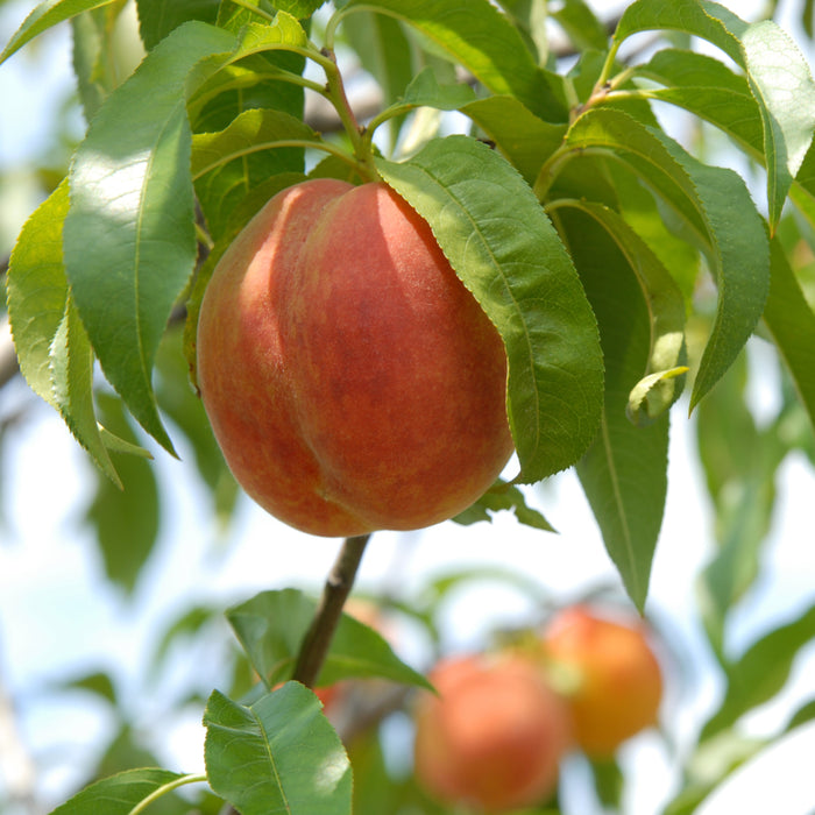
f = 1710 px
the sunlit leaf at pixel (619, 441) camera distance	431 millimetres
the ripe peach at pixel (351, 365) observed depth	356 millimetres
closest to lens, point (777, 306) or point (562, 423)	Point (562, 423)
